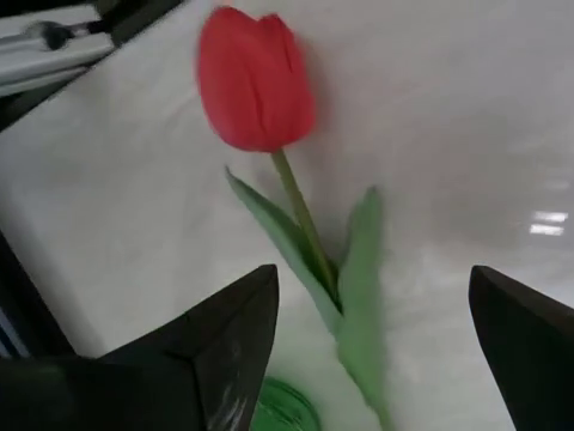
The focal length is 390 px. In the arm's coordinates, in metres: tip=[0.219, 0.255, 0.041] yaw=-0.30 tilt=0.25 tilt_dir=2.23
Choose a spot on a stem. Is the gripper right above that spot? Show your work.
Stem: at (300, 228)
Where the gripper would land: (390, 242)
Offset right in the picture ≈ -0.035 m
Offset up in the picture ≈ 0.005 m
Picture right, in the arm's axes = (cos(yaw), sin(yaw)) = (cos(-0.30), sin(-0.30)) = (0.955, -0.296)
Picture up, in the arm's axes = (-sin(yaw), cos(yaw)) = (0.296, 0.955)
Move = offset right × picture right + offset up × picture up = -0.035 × (0.955, -0.296) + 0.005 × (0.296, 0.955) = (-0.032, 0.015) m
Goal = tip + move = (0.219, 0.255) + (-0.032, 0.015) = (0.187, 0.270) m
Length of the move = √((-0.032)² + 0.015²) = 0.035 m
Lined up (within 0.02 m)? 0.035 ≥ 0.02, so no
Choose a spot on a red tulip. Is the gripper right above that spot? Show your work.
Red tulip: at (256, 82)
Where the gripper would land: (390, 242)
Offset right in the picture ≈ -0.042 m
Offset up in the picture ≈ 0.057 m
Picture right, in the arm's axes = (cos(yaw), sin(yaw)) = (cos(-0.30), sin(-0.30)) = (0.955, -0.296)
Picture up, in the arm's axes = (-sin(yaw), cos(yaw)) = (0.296, 0.955)
Move = offset right × picture right + offset up × picture up = -0.042 × (0.955, -0.296) + 0.057 × (0.296, 0.955) = (-0.023, 0.067) m
Goal = tip + move = (0.219, 0.255) + (-0.023, 0.067) = (0.196, 0.322) m
Length of the move = √((-0.023)² + 0.067²) = 0.071 m
Lined up (within 0.02 m)? 0.071 ≥ 0.02, so no
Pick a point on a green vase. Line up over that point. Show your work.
Green vase: at (272, 405)
Where the gripper would land: (390, 242)
Offset right in the picture ≈ -0.050 m
Offset up in the picture ≈ -0.077 m
Picture right, in the arm's axes = (cos(yaw), sin(yaw)) = (cos(-0.30), sin(-0.30)) = (0.955, -0.296)
Picture up, in the arm's axes = (-sin(yaw), cos(yaw)) = (0.296, 0.955)
Move = offset right × picture right + offset up × picture up = -0.050 × (0.955, -0.296) + (-0.077) × (0.296, 0.955) = (-0.071, -0.059) m
Goal = tip + move = (0.219, 0.255) + (-0.071, -0.059) = (0.148, 0.196) m
Length of the move = √((-0.071)² + (-0.059)²) = 0.092 m
Lined up already (within 0.02 m)? 0.092 ≥ 0.02, so no
